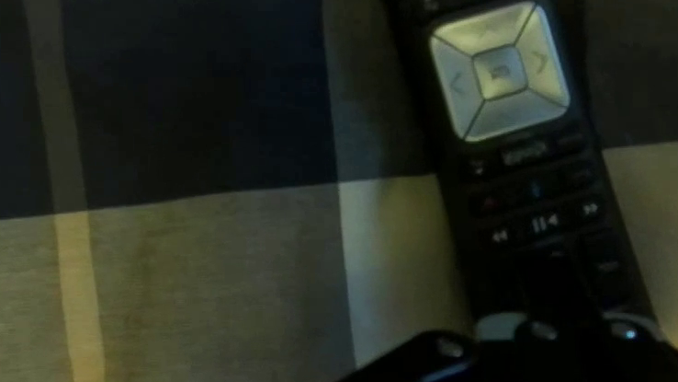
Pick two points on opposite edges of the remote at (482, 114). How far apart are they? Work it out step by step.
Actual span: about 4.4 cm
Endpoints: (425, 131), (576, 87)
Span in pixels = sqrt((576 - 425)^2 + (131 - 87)^2) = 157 px
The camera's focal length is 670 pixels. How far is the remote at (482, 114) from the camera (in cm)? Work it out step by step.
Distance = focal length * actual span / span in pixels = 670 * 4.4 / 157 = 18.8 cm
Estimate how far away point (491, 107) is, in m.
0.190
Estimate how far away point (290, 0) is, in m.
0.196
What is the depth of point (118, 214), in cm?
19.0
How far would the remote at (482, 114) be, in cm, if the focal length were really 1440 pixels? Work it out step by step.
Distance = focal length * actual span / span in pixels = 1440 * 4.4 / 157 = 40.4 cm
